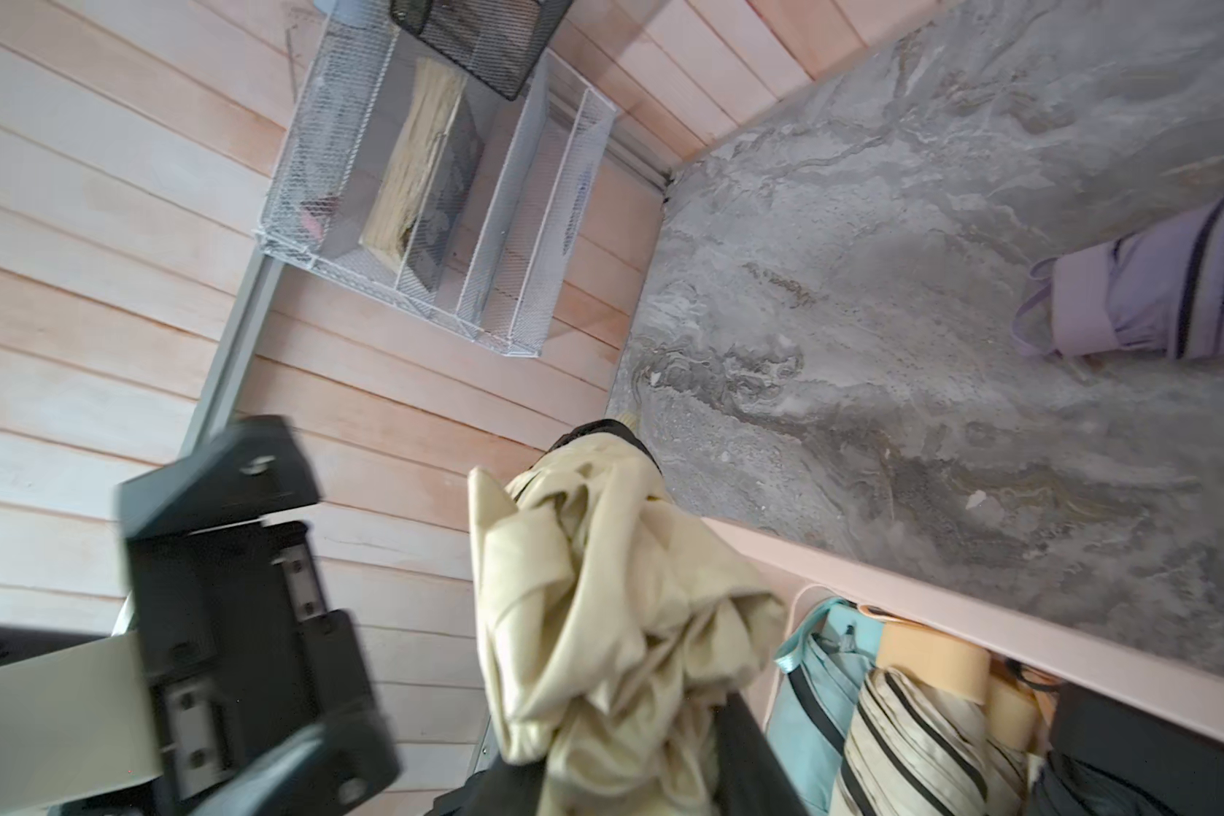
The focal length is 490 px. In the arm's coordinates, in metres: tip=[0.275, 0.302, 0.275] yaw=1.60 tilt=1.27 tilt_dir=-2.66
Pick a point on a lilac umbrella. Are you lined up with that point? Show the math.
Lilac umbrella: pixel (1214, 296)
Spot straight below the gripper: (1038, 744)
Error right in the picture ~ 0.110 m
Error up in the picture ~ 0.152 m
Picture right, in the arm's axes = (cos(yaw), sin(yaw)) = (cos(1.60), sin(1.60)) = (-0.029, 1.000)
Picture up, in the arm's axes = (-sin(yaw), cos(yaw)) = (-1.000, -0.029)
Move = error right * picture right + error up * picture up = 0.110 * (-0.029, 1.000) + 0.152 * (-1.000, -0.029) = (-0.155, 0.106) m
New position = tip + move = (0.275, 0.302) + (-0.155, 0.106) = (0.120, 0.408) m
Length of the move = sqrt((-0.155)**2 + 0.106**2) = 0.188 m
Lined up (within 0.02 m)? 0.188 >= 0.02, so no
